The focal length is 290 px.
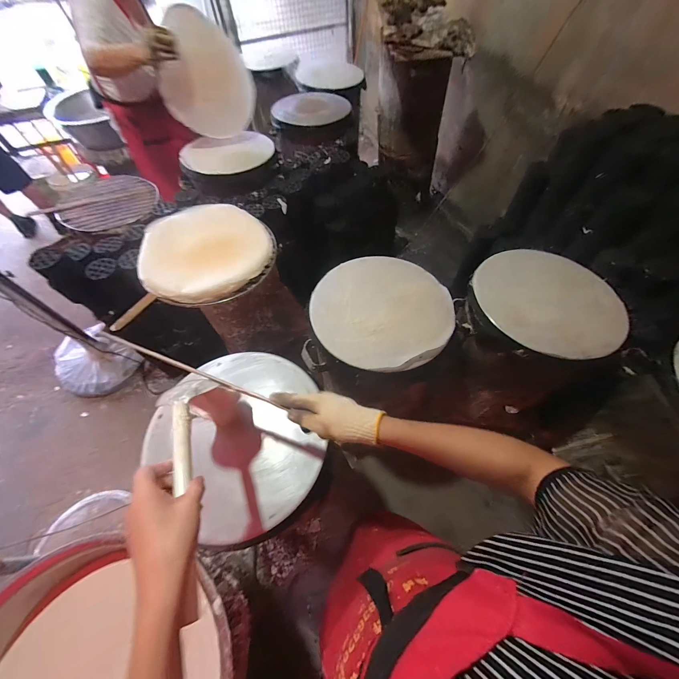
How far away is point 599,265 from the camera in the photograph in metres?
1.150

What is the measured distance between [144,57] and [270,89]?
3.567 ft

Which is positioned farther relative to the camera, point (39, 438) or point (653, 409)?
point (39, 438)

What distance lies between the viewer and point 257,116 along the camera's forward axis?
2119 mm

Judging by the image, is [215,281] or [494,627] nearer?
[494,627]

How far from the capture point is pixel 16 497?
4.244 ft

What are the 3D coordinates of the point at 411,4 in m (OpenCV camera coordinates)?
(0.388, -1.804, 1.552)

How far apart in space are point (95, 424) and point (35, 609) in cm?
95.3

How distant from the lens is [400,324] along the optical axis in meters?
0.753

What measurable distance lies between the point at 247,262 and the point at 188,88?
0.940m

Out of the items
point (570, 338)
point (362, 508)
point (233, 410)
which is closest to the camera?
point (233, 410)

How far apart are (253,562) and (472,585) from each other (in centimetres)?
122.6

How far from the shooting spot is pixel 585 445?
116.3cm

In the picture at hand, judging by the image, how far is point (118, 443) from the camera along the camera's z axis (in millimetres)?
1398

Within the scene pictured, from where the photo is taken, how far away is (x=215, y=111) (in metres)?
1.241

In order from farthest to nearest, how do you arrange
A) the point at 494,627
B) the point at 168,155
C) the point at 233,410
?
the point at 168,155 > the point at 233,410 > the point at 494,627

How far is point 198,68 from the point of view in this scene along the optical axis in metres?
1.144

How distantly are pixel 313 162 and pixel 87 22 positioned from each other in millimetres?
1012

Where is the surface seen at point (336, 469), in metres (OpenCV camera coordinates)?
(-0.012, 0.621, 1.374)

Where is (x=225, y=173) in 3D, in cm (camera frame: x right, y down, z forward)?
(-53.3, -77.2, 134.2)

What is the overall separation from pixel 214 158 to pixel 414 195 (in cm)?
135.5

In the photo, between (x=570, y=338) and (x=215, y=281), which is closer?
(x=215, y=281)

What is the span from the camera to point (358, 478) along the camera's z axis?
138.7 cm
